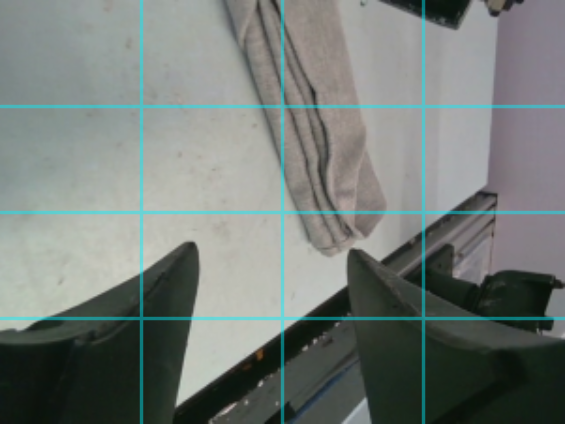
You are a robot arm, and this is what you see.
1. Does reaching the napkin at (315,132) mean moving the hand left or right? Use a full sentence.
To line up with the napkin at (315,132), the gripper must shift right.
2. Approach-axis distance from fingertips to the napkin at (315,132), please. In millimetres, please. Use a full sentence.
The napkin at (315,132) lies ahead of the gripper tips, along the gripper axis, by 141 millimetres.
